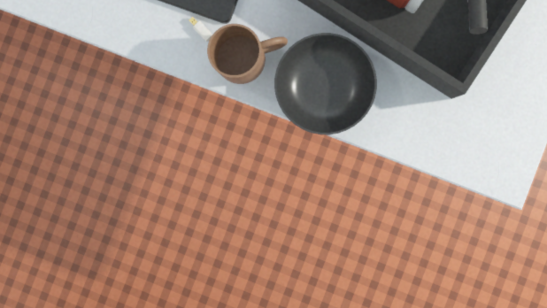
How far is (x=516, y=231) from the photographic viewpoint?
164.1 centimetres

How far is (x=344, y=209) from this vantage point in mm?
1666

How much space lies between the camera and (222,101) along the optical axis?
168.3 cm

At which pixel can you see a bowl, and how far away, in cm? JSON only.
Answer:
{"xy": [325, 83], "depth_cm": 85.5}

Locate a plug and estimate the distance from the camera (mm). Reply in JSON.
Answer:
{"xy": [201, 29], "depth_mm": 856}

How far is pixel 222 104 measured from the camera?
1.683m

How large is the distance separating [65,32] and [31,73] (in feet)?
3.020

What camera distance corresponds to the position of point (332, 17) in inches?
32.58

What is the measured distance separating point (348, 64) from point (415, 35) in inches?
4.21

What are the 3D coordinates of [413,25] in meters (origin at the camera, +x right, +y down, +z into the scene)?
(0.204, -0.187, 0.849)

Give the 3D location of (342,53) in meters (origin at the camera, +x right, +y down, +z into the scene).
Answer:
(0.099, -0.144, 0.843)

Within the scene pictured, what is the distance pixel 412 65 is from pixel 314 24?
0.514 feet

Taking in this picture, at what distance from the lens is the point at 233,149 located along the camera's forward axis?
1.682 m

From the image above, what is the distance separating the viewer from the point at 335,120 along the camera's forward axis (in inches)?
33.26

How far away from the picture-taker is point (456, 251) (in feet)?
5.413

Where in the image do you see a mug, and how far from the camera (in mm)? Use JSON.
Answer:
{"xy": [240, 52], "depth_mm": 862}
